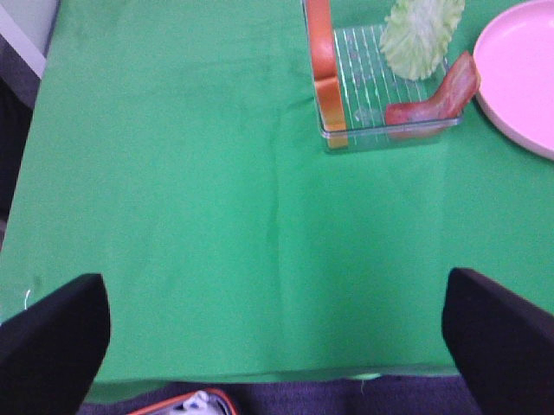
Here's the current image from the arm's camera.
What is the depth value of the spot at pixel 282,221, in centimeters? 41.6
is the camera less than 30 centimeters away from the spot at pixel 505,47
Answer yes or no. No.
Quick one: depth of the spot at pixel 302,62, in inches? 19.6
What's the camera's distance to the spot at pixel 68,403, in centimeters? 10.0
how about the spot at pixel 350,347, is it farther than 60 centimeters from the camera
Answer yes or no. No.
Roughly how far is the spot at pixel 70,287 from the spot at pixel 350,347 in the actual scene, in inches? 12.0
